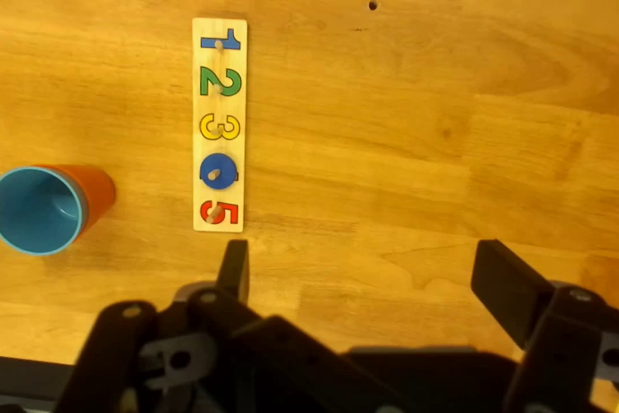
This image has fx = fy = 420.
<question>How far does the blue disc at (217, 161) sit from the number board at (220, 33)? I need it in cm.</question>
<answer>approximately 12.9 cm</answer>
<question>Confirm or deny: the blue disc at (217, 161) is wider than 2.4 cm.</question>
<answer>yes</answer>
